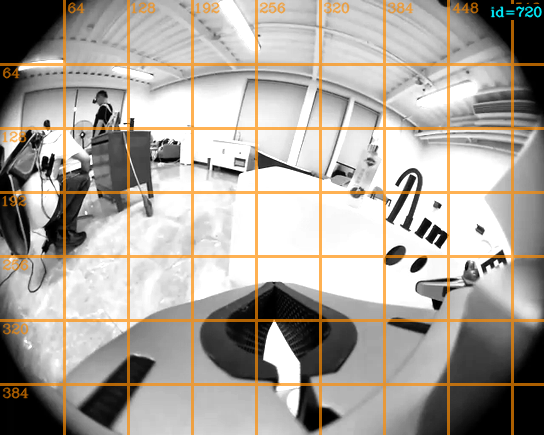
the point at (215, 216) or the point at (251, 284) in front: the point at (251, 284)
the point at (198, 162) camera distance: 349 centimetres
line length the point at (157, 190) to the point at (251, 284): 182 centimetres
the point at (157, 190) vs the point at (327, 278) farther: the point at (157, 190)
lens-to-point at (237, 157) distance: 274 centimetres
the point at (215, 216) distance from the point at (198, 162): 335 centimetres
